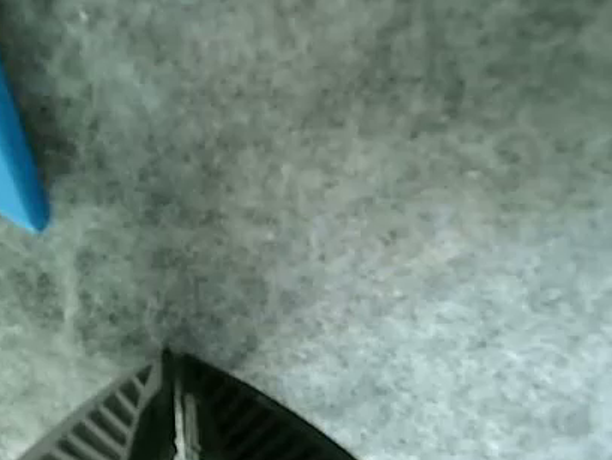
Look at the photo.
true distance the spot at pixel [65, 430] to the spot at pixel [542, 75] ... 0.08 m.
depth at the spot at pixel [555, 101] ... 0.10 m.
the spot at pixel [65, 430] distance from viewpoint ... 0.09 m.
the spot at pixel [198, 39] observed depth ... 0.09 m.
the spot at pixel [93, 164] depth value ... 0.10 m.
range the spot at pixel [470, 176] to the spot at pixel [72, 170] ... 0.06 m.
